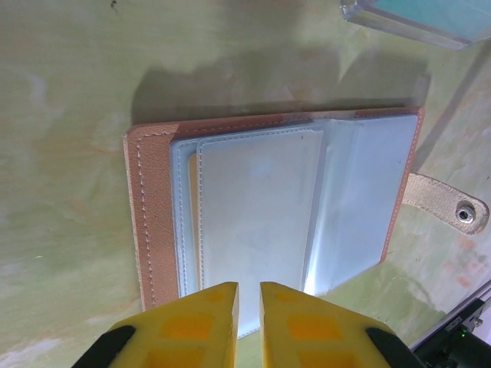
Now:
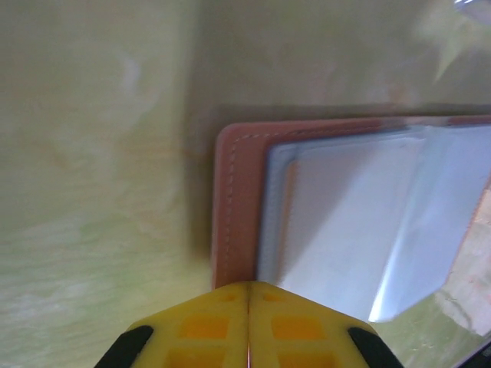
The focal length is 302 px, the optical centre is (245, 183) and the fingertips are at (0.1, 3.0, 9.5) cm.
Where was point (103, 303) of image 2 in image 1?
[36, 280]
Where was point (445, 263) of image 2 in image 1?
[378, 242]
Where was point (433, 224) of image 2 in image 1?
[356, 206]
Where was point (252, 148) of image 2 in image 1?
[156, 145]
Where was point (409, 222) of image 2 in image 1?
[328, 204]
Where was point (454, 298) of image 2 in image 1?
[402, 276]
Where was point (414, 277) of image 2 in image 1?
[347, 254]
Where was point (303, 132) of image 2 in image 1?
[203, 129]
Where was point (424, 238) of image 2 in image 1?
[349, 219]
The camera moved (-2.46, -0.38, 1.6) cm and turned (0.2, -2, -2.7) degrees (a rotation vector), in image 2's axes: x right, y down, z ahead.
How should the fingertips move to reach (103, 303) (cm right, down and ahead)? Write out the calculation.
Same point in image 1: (36, 280)
Lens distortion: small
With the camera's turn undone = (36, 280) rotated by (-0.2, 2, 2.7) degrees = (47, 269)
Shift in x = 47 − 103 = -56 px
Pixels from centre = 47 − 245 = -198 px
Depth = (focal length × move right − pixels from centre × move ahead) ÷ shift = (302 × (-2.46) − (-198) × 1.6) ÷ (-56) = (-742.92 − (-316.8)) ÷ (-56) = -426.12 ÷ (-56) = 7.6 cm
Right of the camera = (x − centre x) × depth ÷ focal length = (103 − 245) × 7.6 ÷ 302 = -3.6 cm
Down from the camera = (y − centre y) × depth ÷ focal length = (303 − 183) × 7.6 ÷ 302 = 3.0 cm
Offset = (right, down, depth) − fingertips = (-3.6, 3.0, 7.6) − (0.1, 3.0, 9.5) = (-3.7, 0.0, -1.9) cm
If I closed now, would that point be between the fingertips? maybe
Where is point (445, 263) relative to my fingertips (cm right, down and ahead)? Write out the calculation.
Same point in image 1: (378, 242)
Lens distortion: small
With the camera's turn undone = (378, 242) rotated by (-0.2, 2, 2.7) degrees = (388, 251)
Shift in x = 388 − 445 = -57 px
Pixels from centre = 388 − 245 = 143 px
Depth = (focal length × move right − pixels from centre × move ahead) ÷ shift = (302 × (-2.46) − 143 × 1.6) ÷ (-57) = (-742.92 − 228.8) ÷ (-57) = -971.72 ÷ (-57) = 17.0 cm
Right of the camera ≈ 11.4 cm
Down from the camera ≈ 4.6 cm
Offset = (right, down, depth) − fingertips = (11.4, 4.6, 17.0) − (0.1, 3.0, 9.5) = (11.3, 1.6, 7.5) cm
If I closed now, would that point be between the fingertips? no
